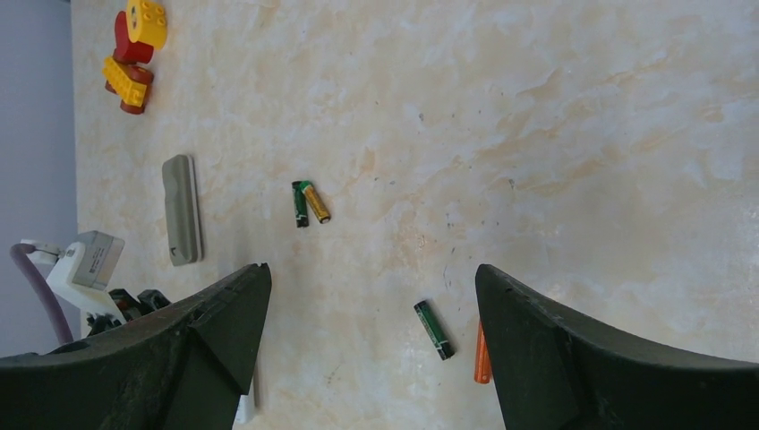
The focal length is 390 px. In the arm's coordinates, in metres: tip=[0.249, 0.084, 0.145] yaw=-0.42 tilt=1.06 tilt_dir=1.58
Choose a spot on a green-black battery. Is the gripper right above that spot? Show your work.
Green-black battery: pixel (433, 327)
Where the gripper would land: (492, 257)
Error right in the picture ≈ -0.041 m
Error up in the picture ≈ -0.050 m
Picture right, in the arm's axes = (cos(yaw), sin(yaw)) = (cos(-0.42), sin(-0.42)) = (0.913, -0.408)
Picture up, in the arm's axes = (-sin(yaw), cos(yaw)) = (0.408, 0.913)
Move = error right × picture right + error up × picture up = -0.041 × (0.913, -0.408) + (-0.050) × (0.408, 0.913) = (-0.058, -0.029) m
New position = tip + move = (0.249, 0.084) + (-0.058, -0.029) = (0.191, 0.055) m
Distance to move = √((-0.058)² + (-0.029)²) = 0.065 m
Lined up (within 0.02 m)? 0.065 ≥ 0.02, so no
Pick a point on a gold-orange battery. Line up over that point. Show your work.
Gold-orange battery: pixel (307, 187)
Where the gripper would land: (492, 257)
Error right in the picture ≈ -0.164 m
Error up in the picture ≈ 0.057 m
Picture right, in the arm's axes = (cos(yaw), sin(yaw)) = (cos(-0.42), sin(-0.42)) = (0.913, -0.408)
Picture up, in the arm's axes = (-sin(yaw), cos(yaw)) = (0.408, 0.913)
Move = error right × picture right + error up × picture up = -0.164 × (0.913, -0.408) + 0.057 × (0.408, 0.913) = (-0.126, 0.119) m
New position = tip + move = (0.249, 0.084) + (-0.126, 0.119) = (0.123, 0.203) m
Distance to move = √((-0.126)² + 0.119²) = 0.173 m
Already lined up (within 0.02 m)? 0.173 ≥ 0.02, so no
